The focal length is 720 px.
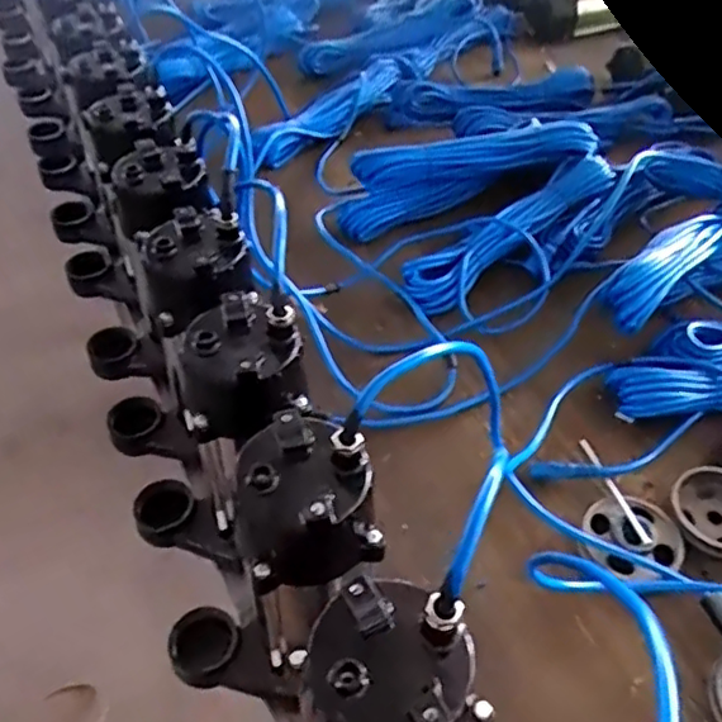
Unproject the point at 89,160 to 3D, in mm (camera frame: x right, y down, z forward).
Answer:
(-406, -300, 1081)

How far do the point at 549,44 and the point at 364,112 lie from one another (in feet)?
1.747

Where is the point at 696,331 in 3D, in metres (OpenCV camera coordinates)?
(0.377, -0.034, 0.815)

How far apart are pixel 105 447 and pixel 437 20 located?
1360 millimetres

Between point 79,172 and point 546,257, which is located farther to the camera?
point 79,172

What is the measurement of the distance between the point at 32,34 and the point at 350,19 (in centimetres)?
66.6

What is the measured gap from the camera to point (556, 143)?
1.055 m

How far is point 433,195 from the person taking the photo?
3.405 feet

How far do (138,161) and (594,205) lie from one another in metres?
0.599

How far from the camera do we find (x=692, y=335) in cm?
80.9

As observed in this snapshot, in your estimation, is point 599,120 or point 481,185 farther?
point 599,120

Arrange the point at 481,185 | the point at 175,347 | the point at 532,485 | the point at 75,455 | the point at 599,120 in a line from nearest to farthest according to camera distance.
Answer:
the point at 175,347 → the point at 532,485 → the point at 481,185 → the point at 599,120 → the point at 75,455

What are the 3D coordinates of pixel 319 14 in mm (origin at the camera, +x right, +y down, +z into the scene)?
(-89, -750, 1567)

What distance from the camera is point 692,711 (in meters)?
0.583

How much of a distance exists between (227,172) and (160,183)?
0.423ft

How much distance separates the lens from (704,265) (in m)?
0.928

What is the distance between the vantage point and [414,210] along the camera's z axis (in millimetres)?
1030

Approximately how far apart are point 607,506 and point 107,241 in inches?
28.75

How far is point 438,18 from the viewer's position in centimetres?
147.4

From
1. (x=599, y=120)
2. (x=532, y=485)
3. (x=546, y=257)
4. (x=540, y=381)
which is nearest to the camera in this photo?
(x=532, y=485)

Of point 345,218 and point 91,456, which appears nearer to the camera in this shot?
point 345,218

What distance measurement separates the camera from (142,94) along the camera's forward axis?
81.3cm

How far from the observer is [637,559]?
64.6 centimetres
